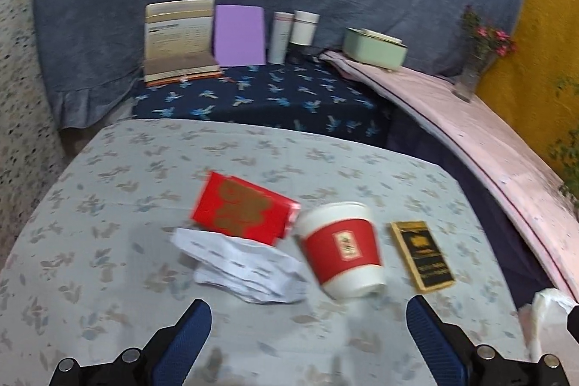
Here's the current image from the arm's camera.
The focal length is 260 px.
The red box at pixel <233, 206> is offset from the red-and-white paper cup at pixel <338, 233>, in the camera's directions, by 9.9 centimeters to the left, 2.5 centimeters up and 0.6 centimeters forward.
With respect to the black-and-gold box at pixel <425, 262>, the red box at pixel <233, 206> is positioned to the left in the frame.
